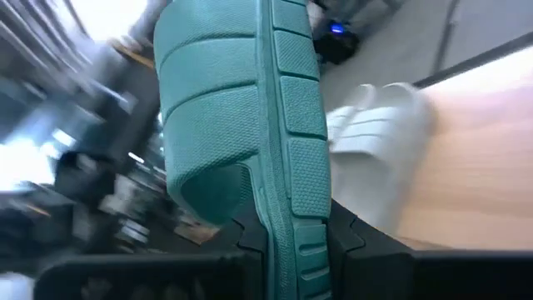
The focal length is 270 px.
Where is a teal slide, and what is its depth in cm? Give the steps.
Position in the image: (237, 69)
Endpoints: (165, 158), (326, 142)
Span in pixels = sqrt((326 - 165)^2 + (158 - 142)^2) = 162 px
True span ≈ 5.6 cm
Depth = focal length * true span / span in pixels = 270 * 5.6 / 162 = 9.3 cm
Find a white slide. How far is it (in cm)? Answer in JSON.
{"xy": [378, 140], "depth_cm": 30.2}
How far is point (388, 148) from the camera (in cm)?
29.5
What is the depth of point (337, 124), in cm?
40.3
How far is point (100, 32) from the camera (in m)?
3.35
